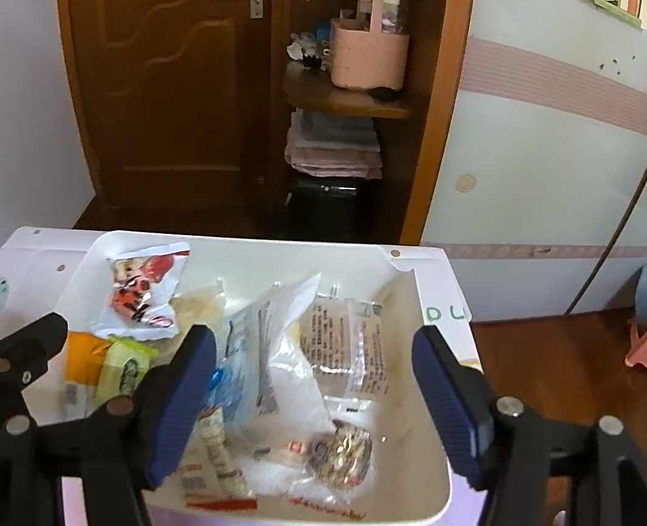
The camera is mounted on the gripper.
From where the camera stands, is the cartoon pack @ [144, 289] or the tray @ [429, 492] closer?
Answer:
tray
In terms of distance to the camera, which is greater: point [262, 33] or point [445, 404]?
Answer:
point [262, 33]
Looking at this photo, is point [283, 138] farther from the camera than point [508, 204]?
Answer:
yep
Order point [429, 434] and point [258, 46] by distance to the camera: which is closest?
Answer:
point [429, 434]
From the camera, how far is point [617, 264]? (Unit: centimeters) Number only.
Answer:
107.5
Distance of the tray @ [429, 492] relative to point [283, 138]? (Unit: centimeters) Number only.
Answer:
133.0
